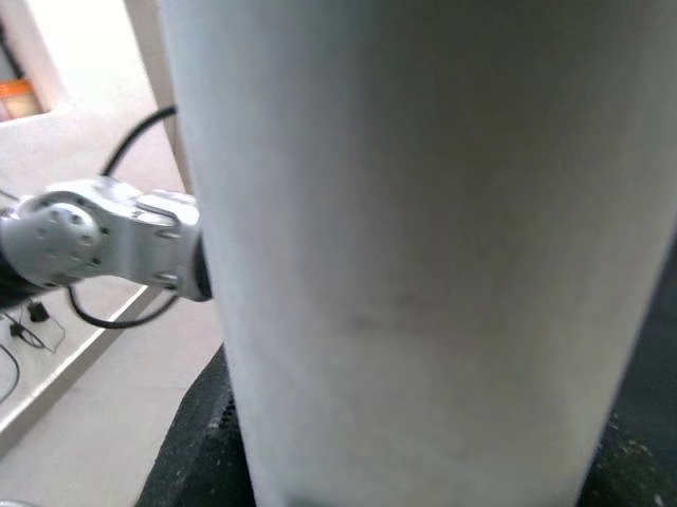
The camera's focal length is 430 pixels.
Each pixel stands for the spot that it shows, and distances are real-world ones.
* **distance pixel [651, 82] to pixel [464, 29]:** 0.02 m.
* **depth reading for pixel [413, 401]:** 0.05 m.
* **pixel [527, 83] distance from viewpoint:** 0.04 m.
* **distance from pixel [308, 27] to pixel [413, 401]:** 0.04 m.
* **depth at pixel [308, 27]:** 0.04 m.
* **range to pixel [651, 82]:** 0.04 m.
